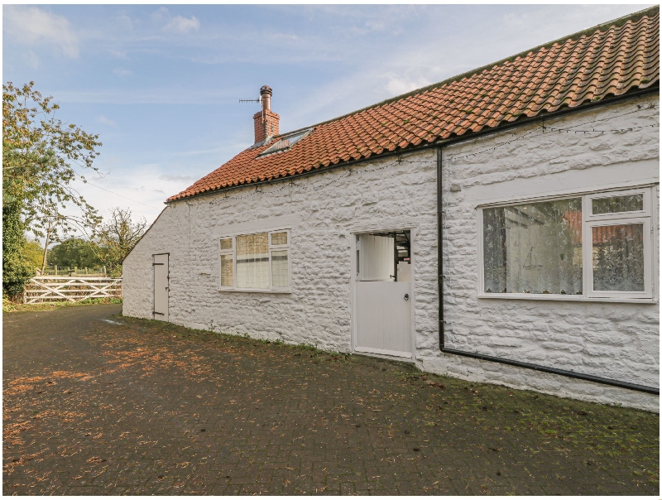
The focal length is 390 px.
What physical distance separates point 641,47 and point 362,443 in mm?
7471

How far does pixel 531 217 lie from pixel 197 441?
18.1 ft

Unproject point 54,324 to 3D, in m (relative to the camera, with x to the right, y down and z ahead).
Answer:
(-9.75, 2.61, 13.70)

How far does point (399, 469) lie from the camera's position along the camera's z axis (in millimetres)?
3639

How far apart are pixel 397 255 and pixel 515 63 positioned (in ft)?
16.3

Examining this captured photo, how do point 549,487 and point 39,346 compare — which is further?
point 39,346

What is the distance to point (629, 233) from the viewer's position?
5.14 meters

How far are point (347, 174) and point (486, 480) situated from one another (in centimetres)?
599

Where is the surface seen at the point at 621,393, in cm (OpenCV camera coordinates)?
(381, 189, 511)

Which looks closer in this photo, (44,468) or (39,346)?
(44,468)

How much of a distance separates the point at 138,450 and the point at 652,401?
6120mm

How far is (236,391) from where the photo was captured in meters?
5.98

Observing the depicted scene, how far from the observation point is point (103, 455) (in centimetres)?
396

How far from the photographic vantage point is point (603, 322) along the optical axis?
5.24 m

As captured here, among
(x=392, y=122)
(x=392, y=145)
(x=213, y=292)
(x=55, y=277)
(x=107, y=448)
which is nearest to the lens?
(x=107, y=448)

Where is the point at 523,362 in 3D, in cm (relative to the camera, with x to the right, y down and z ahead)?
(289, 168, 584)

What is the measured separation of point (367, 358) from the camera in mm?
7711

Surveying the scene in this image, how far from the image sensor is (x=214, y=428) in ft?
15.1

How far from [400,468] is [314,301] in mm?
5157

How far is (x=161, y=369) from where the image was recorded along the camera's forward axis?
289 inches

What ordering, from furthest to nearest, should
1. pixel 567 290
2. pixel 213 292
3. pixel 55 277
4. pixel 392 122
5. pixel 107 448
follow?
pixel 55 277 → pixel 213 292 → pixel 392 122 → pixel 567 290 → pixel 107 448

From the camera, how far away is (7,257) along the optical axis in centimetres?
1811
